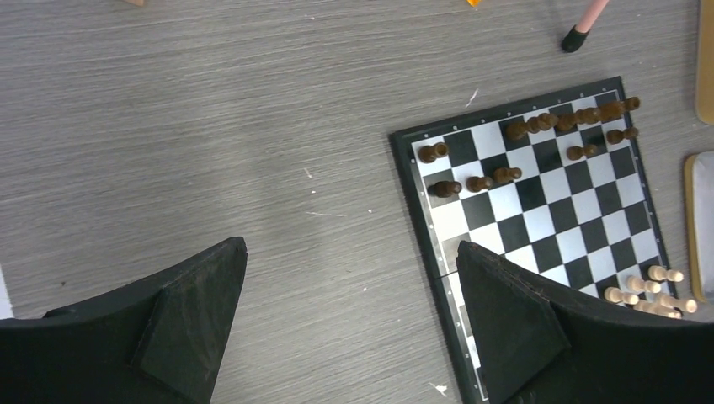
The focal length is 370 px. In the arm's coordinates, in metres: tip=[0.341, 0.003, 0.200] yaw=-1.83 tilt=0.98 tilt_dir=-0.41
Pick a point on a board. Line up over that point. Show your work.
Board: pixel (566, 220)
Where the gripper would land: (308, 241)
Offset right in the picture: about 0.266 m
Offset up in the picture: about 0.019 m
Picture right, in the arm's axes = (cos(yaw), sin(yaw)) = (cos(-1.83), sin(-1.83)) = (-0.256, -0.967)
Picture up, in the arm's axes = (-sin(yaw), cos(yaw)) = (0.967, -0.256)
Move = offset right * picture right + offset up * picture up = 0.266 * (-0.256, -0.967) + 0.019 * (0.967, -0.256) = (-0.050, -0.262) m
New position = tip + move = (0.341, 0.003) + (-0.050, -0.262) = (0.291, -0.259) m
Distance to move = sqrt((-0.050)^2 + (-0.262)^2) = 0.267 m
Already lined up (within 0.02 m)? 0.267 >= 0.02, so no
